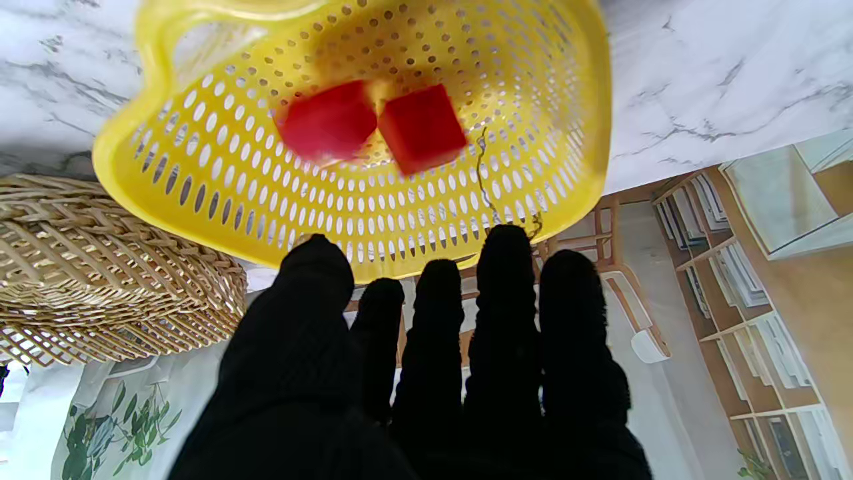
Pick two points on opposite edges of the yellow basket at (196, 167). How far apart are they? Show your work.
Real size ≈ 15.8 cm
Edges: (96, 141), (608, 141)
Size in the image = 608 − 96 = 512 px
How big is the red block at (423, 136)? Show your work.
Real size ≈ 3.6 cm
Edges: (406, 95), (436, 166)
Size in the image = √((436 − 406)² + (166 − 95)²) = 77 px
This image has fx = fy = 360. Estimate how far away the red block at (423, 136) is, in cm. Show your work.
Distance = focal length × real size / size in the image = 360 × 3.6 / 77 = 16.8 cm
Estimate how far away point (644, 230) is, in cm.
63.1
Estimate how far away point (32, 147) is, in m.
0.187
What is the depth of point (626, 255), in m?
0.620
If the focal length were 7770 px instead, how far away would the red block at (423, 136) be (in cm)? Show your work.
Distance = focal length × real size / size in the image = 7770 × 3.6 / 77 = 363.3 cm
